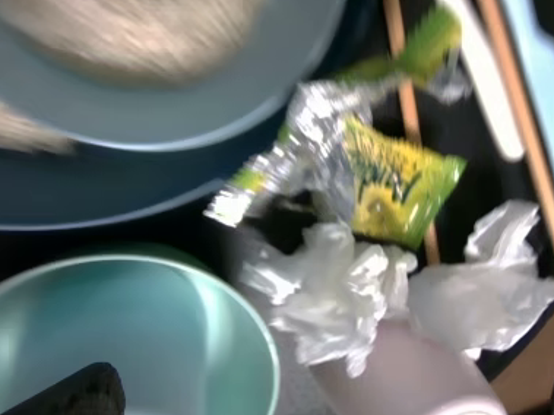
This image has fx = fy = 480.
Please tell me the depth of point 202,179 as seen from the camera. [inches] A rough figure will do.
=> About 6 in.
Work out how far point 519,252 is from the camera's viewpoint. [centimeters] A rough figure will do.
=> About 22 cm.
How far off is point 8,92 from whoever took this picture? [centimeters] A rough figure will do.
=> About 15 cm.
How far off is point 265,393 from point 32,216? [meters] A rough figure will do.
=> About 0.11 m.
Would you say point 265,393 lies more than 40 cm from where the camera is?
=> No.
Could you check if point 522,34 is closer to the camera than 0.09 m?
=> No.
